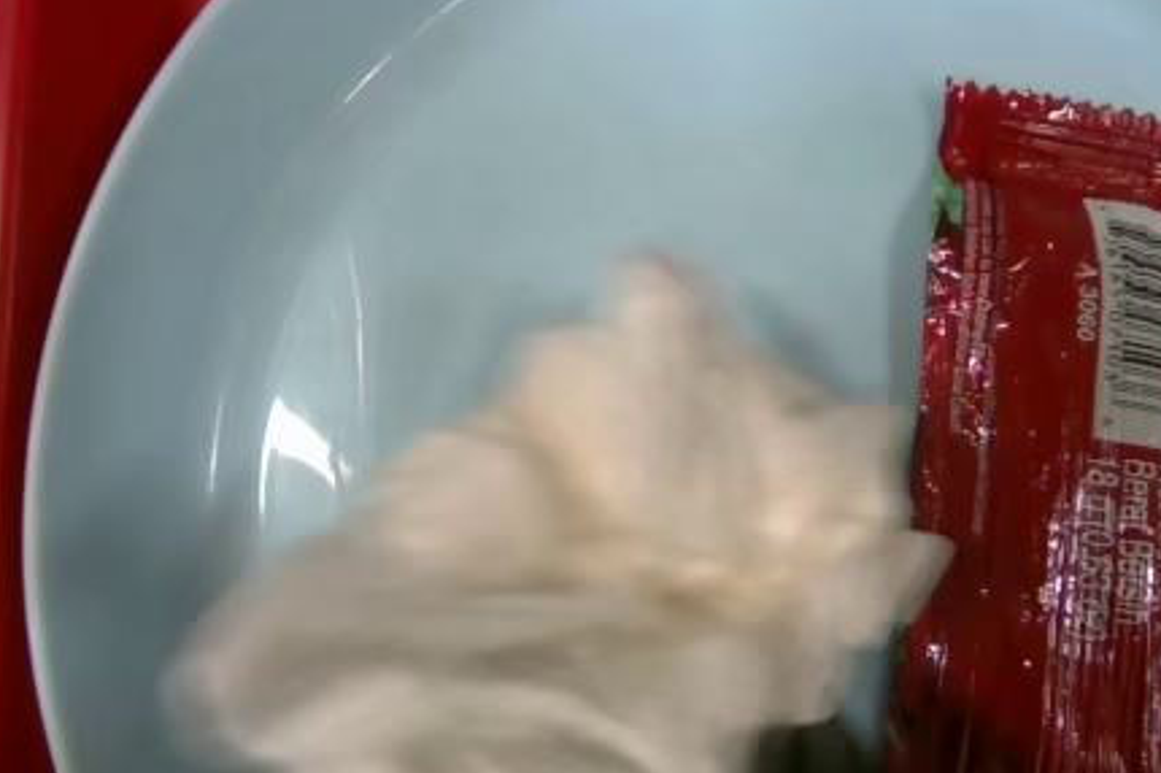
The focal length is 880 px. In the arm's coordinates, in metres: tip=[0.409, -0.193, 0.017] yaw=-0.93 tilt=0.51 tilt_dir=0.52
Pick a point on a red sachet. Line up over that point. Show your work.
Red sachet: at (1132, 295)
Going straight down, the gripper lands at: (667, 728)
Offset right in the image ≈ 0.059 m
Offset up in the image ≈ 0.051 m
Image right, in the arm's axes = (cos(yaw), sin(yaw)) = (cos(-0.93), sin(-0.93)) = (0.598, -0.802)
Image up, in the arm's axes = (-sin(yaw), cos(yaw)) = (0.802, 0.598)
Move = offset right × image right + offset up × image up = 0.059 × (0.598, -0.802) + 0.051 × (0.802, 0.598) = (0.076, -0.017) m
Goal = tip + move = (0.409, -0.193) + (0.076, -0.017) = (0.485, -0.210) m
Distance to move = √(0.076² + (-0.017)²) = 0.078 m
Already lined up (within 0.02 m)? 0.078 ≥ 0.02, so no
